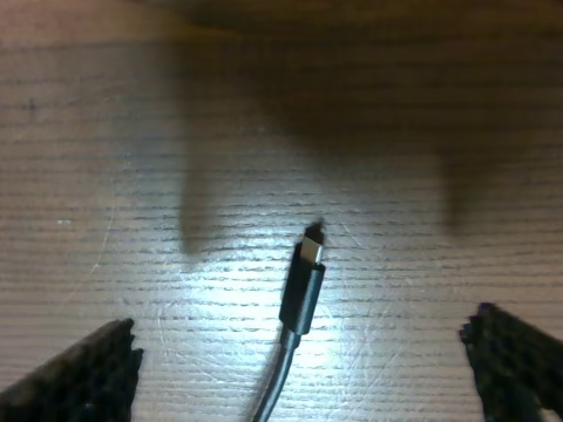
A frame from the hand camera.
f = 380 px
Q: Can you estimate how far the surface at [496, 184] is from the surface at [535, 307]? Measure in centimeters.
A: 5
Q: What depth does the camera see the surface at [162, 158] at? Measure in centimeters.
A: 11
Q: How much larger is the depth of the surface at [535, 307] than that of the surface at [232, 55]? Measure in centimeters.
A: 2
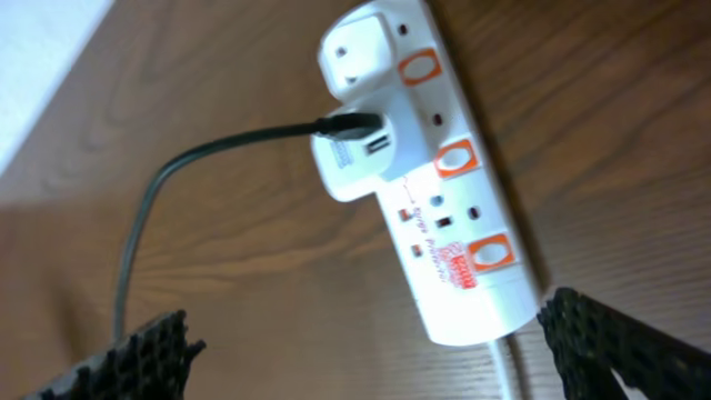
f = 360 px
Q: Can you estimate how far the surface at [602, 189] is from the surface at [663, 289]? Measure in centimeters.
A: 6
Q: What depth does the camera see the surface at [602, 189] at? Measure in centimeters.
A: 18
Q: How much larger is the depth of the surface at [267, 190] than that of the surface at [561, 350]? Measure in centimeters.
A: 22
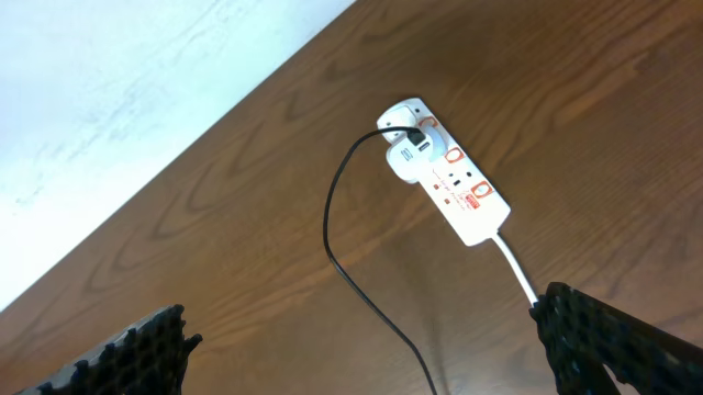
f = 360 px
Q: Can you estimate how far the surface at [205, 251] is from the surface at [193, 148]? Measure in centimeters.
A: 19
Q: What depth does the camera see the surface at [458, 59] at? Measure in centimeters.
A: 48
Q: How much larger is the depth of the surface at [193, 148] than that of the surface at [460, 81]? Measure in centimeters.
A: 17
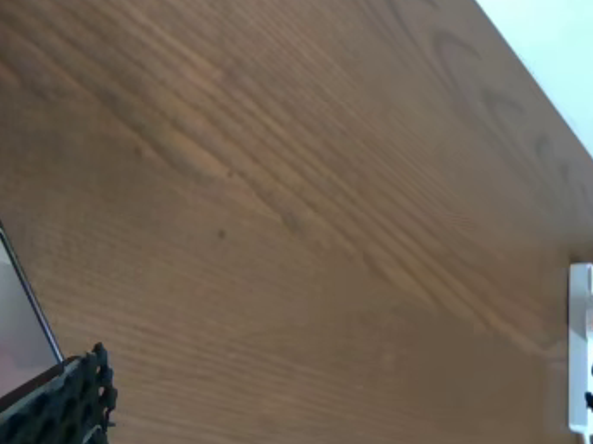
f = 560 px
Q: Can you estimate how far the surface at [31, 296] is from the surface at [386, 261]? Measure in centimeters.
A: 25
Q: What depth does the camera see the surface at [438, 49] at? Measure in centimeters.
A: 52
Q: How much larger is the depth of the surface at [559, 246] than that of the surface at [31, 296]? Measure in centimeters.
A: 45
